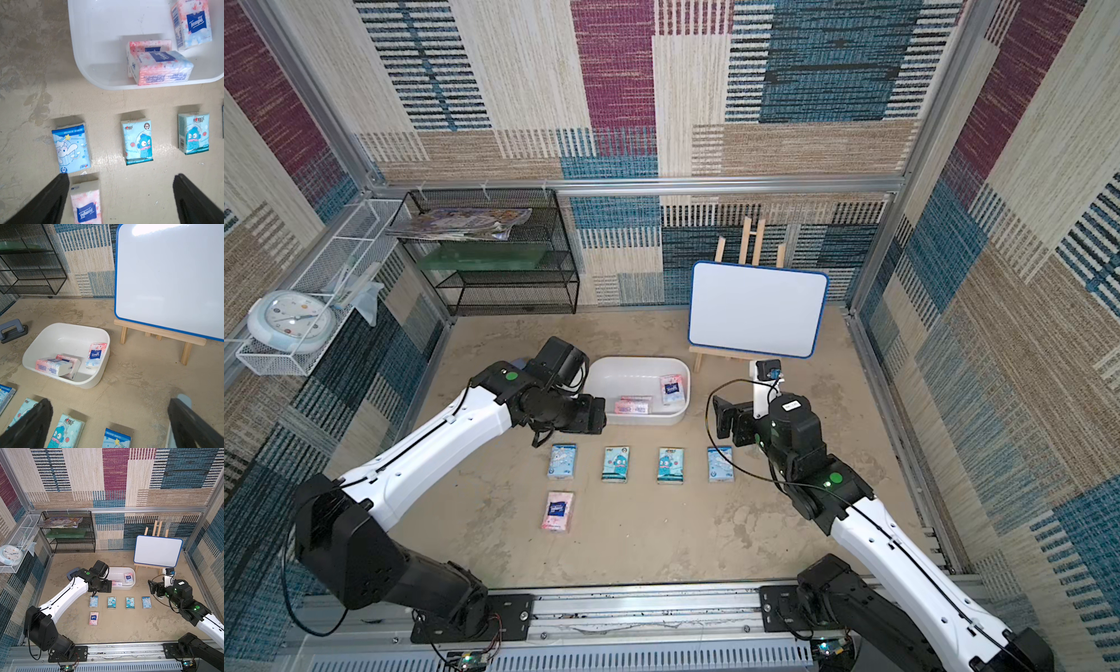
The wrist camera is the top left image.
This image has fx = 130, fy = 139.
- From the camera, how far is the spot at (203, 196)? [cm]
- About 6.9 cm
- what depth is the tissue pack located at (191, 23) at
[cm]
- About 19.6 cm
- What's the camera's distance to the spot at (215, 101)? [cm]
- About 24.9 cm
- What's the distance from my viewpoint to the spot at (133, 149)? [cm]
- About 22.0 cm
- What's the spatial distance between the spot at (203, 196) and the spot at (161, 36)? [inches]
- About 9.3 in
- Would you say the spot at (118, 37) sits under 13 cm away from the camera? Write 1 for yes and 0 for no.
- 0
